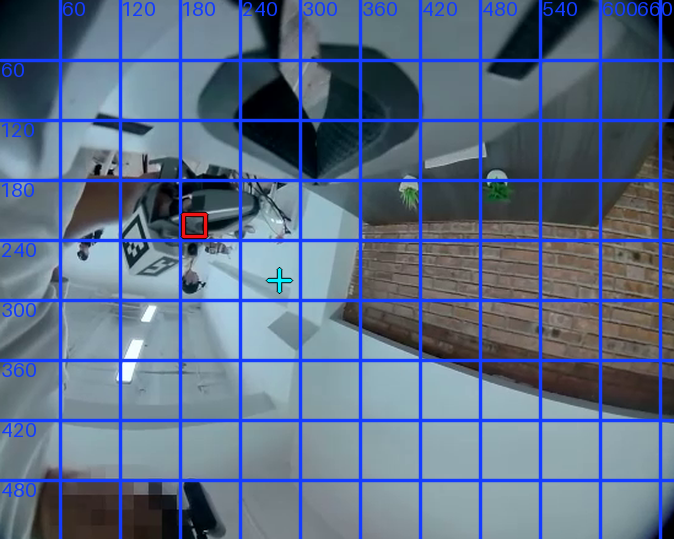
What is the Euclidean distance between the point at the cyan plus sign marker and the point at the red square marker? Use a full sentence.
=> Measured in 3D, the distance from the point at the cyan plus sign marker to the point at the red square marker is 1.81 m.
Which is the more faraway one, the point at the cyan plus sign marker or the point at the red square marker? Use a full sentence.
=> Checking the point at the cyan plus sign marker against the point at the red square marker, the farther from the camera turns out to be the point at the cyan plus sign marker.
